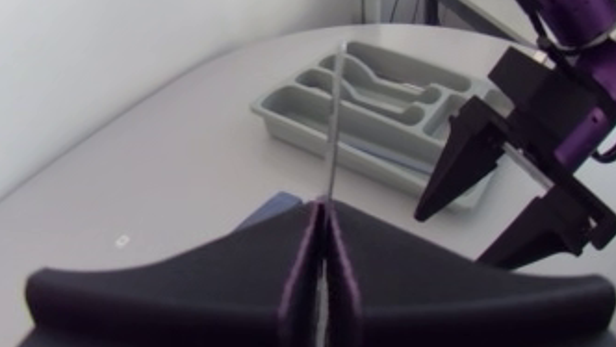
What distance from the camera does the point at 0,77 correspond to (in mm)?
533

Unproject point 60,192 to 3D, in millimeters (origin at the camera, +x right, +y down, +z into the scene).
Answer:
(-396, 44, 594)

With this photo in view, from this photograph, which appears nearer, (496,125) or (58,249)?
(496,125)

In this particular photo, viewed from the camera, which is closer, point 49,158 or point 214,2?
point 49,158

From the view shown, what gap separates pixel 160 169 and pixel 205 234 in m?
0.162

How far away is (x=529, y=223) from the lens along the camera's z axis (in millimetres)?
228

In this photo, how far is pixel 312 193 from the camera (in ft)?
1.855

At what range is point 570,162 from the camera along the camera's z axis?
0.237 metres

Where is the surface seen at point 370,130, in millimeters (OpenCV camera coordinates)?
(92, -62, 614)

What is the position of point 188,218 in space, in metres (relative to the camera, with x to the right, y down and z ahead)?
(-0.159, 0.063, 0.548)

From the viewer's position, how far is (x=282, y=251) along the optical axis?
7.0 centimetres

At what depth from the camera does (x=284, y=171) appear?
1.972 feet

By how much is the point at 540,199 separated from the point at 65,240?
0.569m

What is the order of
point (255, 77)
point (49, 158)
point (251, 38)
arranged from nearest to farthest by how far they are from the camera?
point (49, 158) < point (255, 77) < point (251, 38)

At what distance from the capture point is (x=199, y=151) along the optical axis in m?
0.650

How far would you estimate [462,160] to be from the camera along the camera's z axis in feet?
0.958

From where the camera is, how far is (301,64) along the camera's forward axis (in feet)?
2.758

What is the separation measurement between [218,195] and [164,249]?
11.1cm

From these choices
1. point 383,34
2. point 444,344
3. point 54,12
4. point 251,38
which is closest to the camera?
point 444,344

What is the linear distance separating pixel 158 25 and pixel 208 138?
0.931 feet

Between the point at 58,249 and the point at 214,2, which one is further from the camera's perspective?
the point at 214,2

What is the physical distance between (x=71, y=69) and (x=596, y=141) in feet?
2.463

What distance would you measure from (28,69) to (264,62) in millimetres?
478
